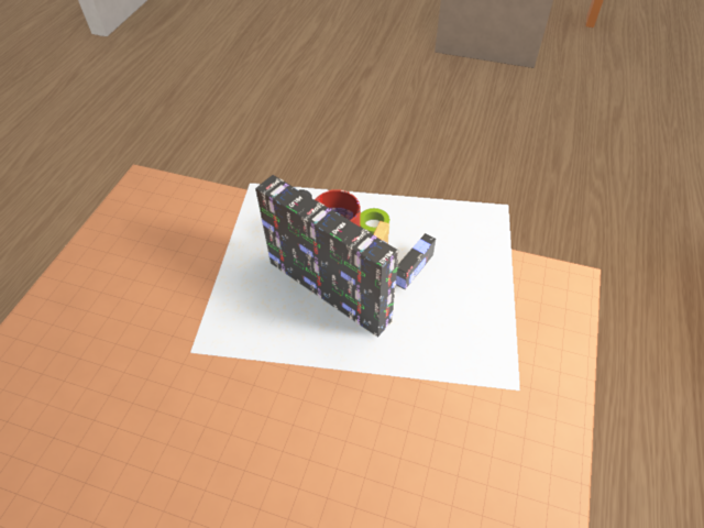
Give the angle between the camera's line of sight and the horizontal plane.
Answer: 52 deg
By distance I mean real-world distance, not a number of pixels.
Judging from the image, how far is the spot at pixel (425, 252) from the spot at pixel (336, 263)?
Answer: 15.9cm
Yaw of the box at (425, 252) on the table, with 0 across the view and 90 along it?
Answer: 54 deg
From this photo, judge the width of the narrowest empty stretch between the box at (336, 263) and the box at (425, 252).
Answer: 5.3cm
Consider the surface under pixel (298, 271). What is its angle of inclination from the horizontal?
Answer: 90 deg
